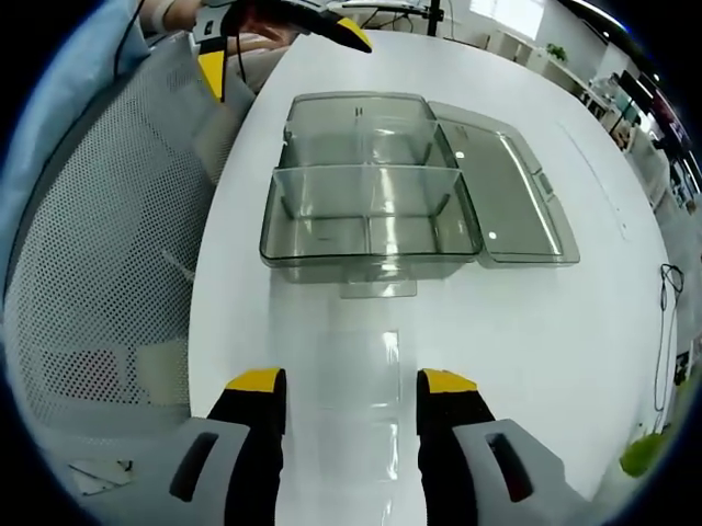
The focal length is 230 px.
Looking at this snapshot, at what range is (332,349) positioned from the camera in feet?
0.448

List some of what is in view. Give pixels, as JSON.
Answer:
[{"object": "flat clear strip", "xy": [355, 416]}]

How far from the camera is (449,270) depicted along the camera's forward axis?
129mm

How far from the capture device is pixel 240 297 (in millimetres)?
148

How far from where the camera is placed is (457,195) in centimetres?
13.0

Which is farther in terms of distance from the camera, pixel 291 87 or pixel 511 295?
pixel 291 87

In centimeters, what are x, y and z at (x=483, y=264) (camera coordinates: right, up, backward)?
(7.6, 0.2, -12.0)

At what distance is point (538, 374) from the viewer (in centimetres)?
12.2

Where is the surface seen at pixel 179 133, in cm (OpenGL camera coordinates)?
(-19.6, 15.4, -17.5)

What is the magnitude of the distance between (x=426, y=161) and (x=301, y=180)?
0.357 ft

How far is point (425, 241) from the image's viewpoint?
0.158 meters

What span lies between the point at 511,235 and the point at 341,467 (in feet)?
0.632

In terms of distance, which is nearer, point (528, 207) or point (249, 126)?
point (528, 207)

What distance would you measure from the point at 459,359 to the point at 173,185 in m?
0.298

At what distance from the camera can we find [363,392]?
0.127m

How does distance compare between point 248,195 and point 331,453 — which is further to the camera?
point 248,195

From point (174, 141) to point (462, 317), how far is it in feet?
1.068

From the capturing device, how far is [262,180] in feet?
0.603
